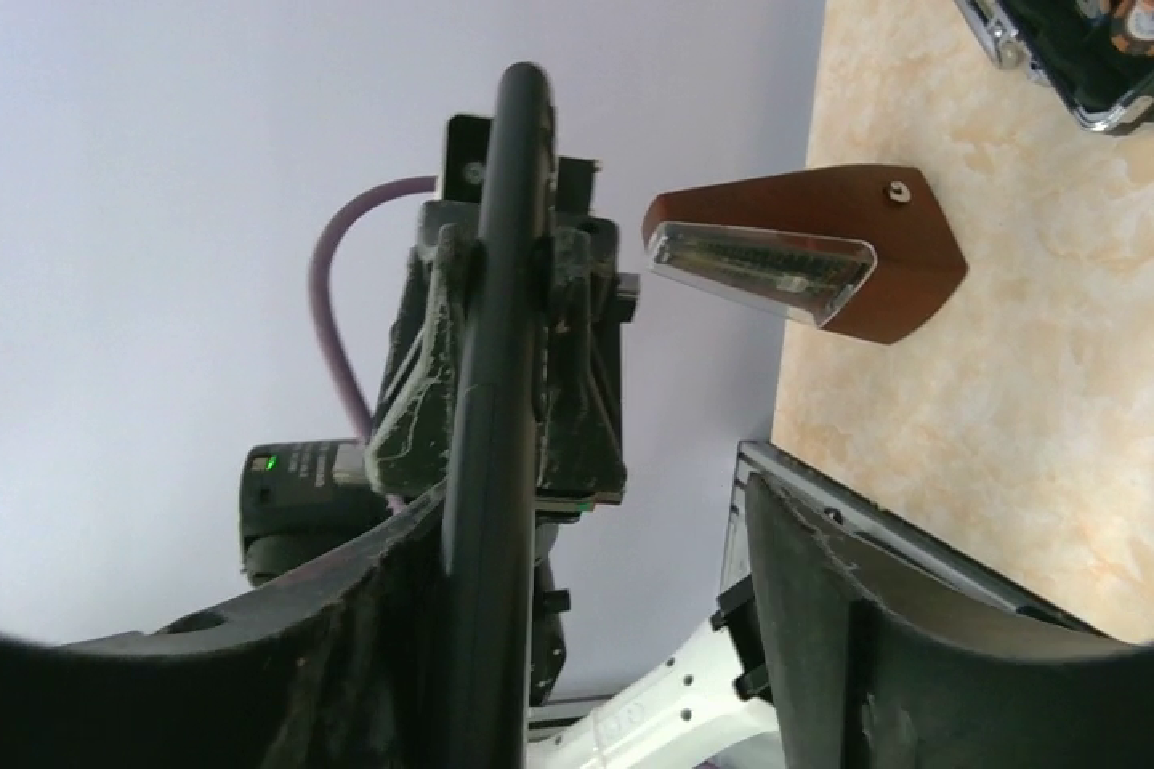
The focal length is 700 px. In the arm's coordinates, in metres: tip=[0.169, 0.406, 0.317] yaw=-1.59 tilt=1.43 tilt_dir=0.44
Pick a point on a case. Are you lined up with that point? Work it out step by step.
Case: at (1119, 52)
Spot straight below the gripper: right of the picture
Error right in the picture ≈ -0.053 m
Error up in the picture ≈ 0.215 m
Picture right, in the arm's axes = (cos(yaw), sin(yaw)) = (cos(-1.59), sin(-1.59)) = (-0.019, -1.000)
Picture up, in the arm's axes = (-sin(yaw), cos(yaw)) = (1.000, -0.019)
Move = error right × picture right + error up × picture up = -0.053 × (-0.019, -1.000) + 0.215 × (1.000, -0.019) = (0.216, 0.049) m
New position = tip + move = (0.169, 0.406) + (0.216, 0.049) = (0.385, 0.455) m
Length of the move = √(0.216² + 0.049²) = 0.221 m
Lined up (within 0.02 m)? 0.221 ≥ 0.02, so no
